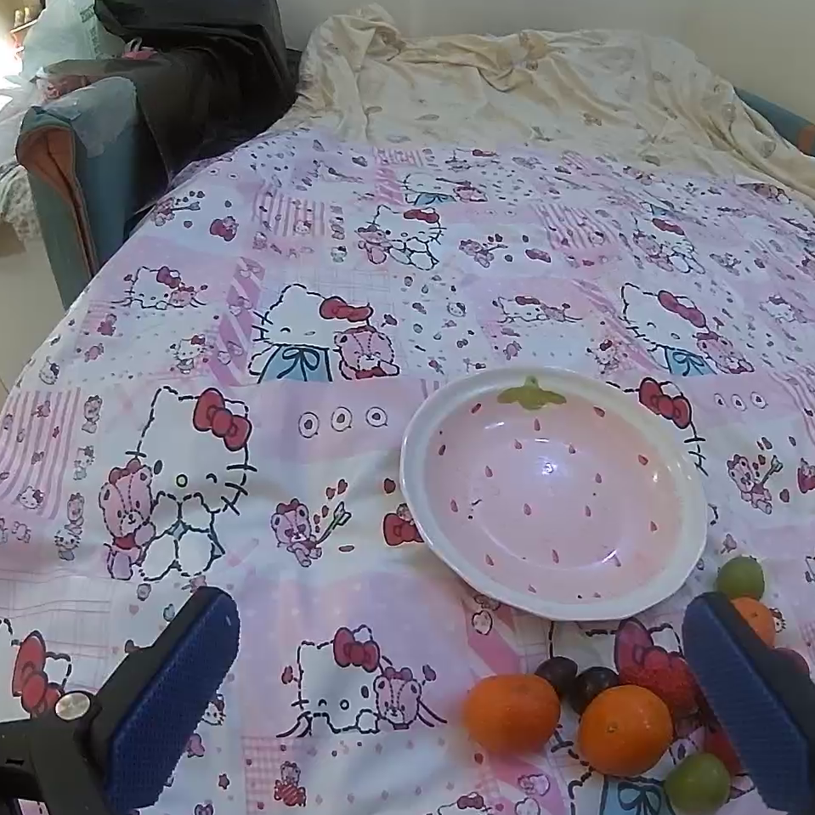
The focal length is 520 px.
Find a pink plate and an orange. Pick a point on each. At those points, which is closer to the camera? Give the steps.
Pink plate: at (551, 490), depth ~ 33.8 cm
Orange: at (627, 724), depth ~ 19.5 cm
Depths: 19.5 < 33.8
Closer: orange
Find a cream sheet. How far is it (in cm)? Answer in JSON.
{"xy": [614, 91], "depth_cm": 113.5}
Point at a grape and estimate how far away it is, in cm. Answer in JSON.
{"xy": [698, 785], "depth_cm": 18.3}
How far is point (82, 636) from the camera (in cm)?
19.6
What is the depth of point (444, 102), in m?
1.02
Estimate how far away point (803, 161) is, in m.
0.84
